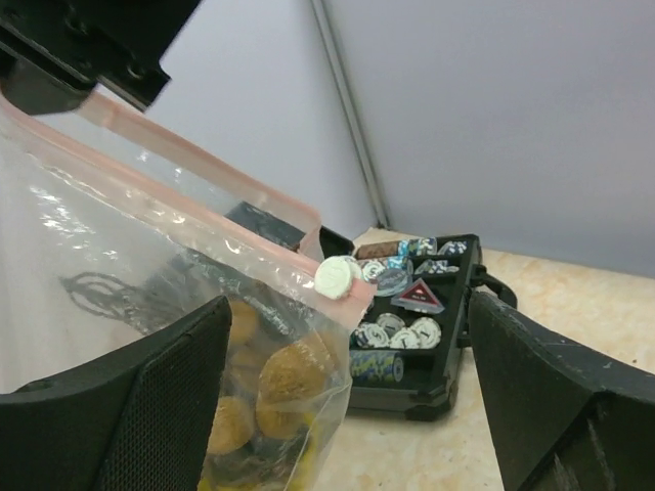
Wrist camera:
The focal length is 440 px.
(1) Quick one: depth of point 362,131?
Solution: 0.931 m
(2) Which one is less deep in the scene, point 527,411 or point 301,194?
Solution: point 527,411
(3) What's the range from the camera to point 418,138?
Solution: 0.829 m
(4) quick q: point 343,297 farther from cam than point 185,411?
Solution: yep
